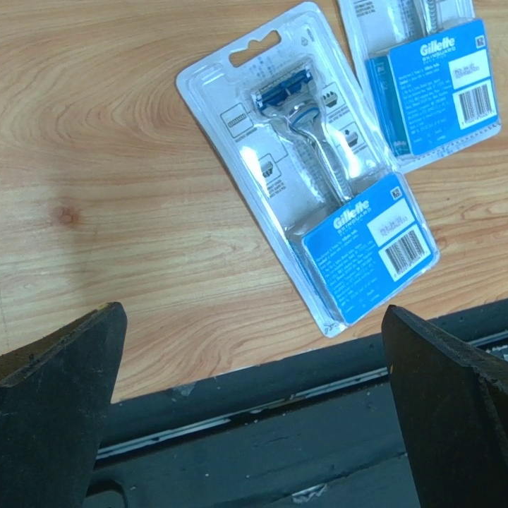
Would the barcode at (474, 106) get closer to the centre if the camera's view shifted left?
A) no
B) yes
A) no

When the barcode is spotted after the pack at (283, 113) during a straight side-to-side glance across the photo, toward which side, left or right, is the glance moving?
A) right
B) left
A) right

